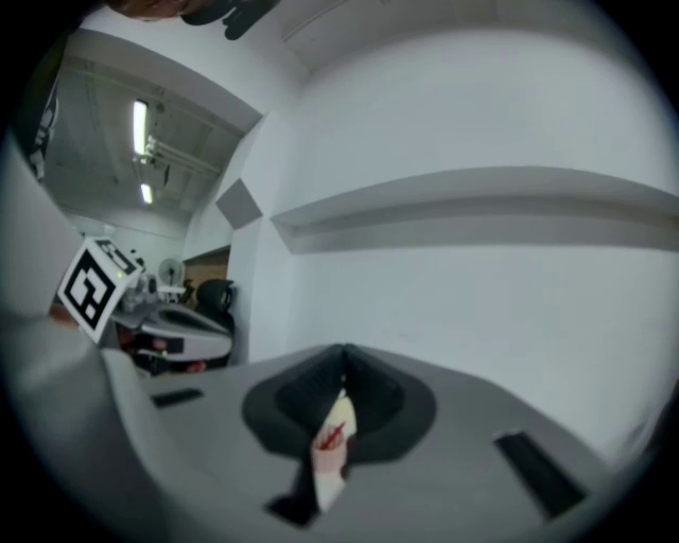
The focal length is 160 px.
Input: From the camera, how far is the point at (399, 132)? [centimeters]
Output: Depth: 38.0 centimeters.
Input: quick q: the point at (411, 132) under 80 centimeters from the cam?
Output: Yes
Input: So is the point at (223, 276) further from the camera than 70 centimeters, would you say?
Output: Yes
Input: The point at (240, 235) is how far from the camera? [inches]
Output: It's about 31.7 inches away.
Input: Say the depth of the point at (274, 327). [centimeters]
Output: Around 70.6 centimeters.
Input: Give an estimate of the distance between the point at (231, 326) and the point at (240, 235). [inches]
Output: About 20.0 inches apart.
